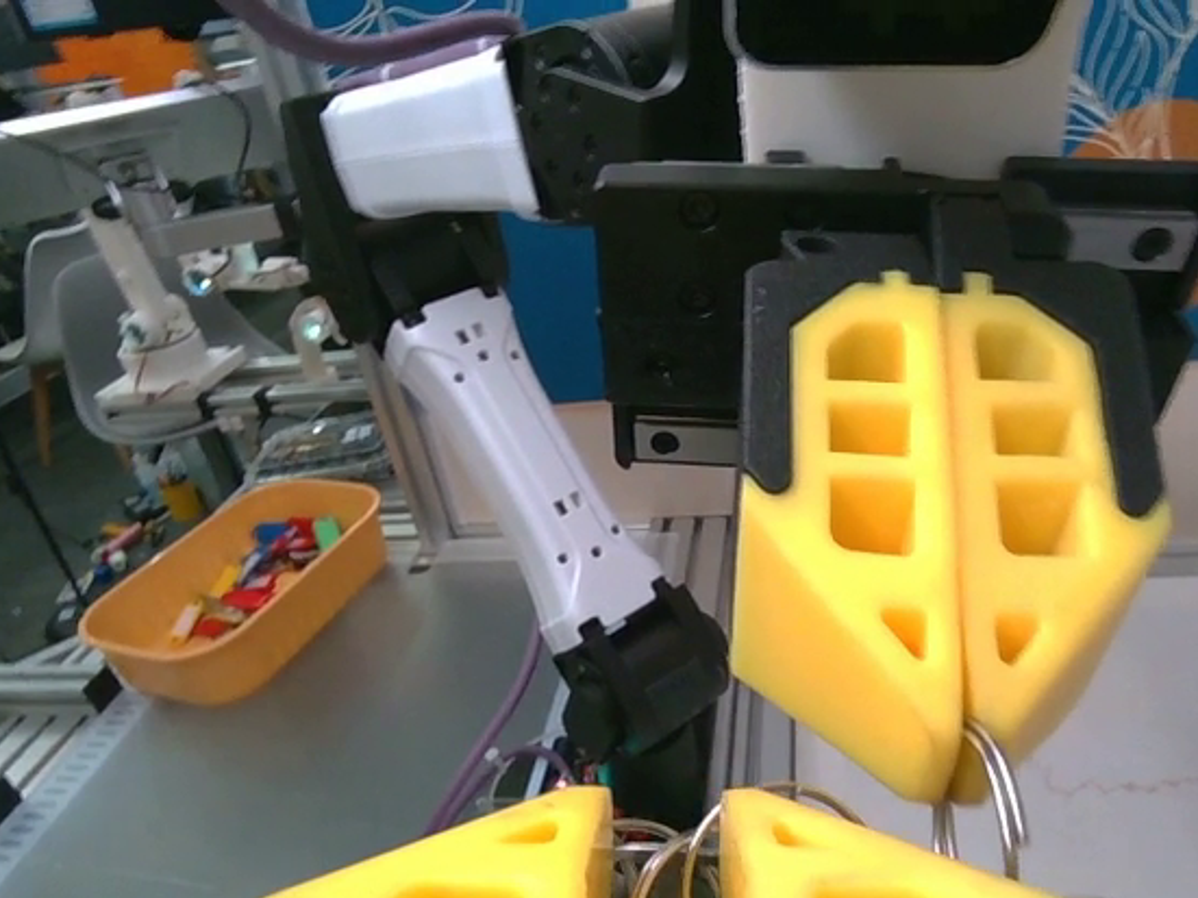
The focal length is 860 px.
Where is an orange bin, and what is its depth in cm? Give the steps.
Pixel: (129, 620)
Edges: (129, 682), (377, 492)
Apparent span = √((377 - 129)² + (682 - 492)²) = 312 px
Real span ≈ 24.8 cm
Distance = focal length · real span / apparent span = 860 · 24.8 / 312 = 68.4 cm
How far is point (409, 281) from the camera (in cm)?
43.2
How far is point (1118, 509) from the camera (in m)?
0.098
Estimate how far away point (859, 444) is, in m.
0.108
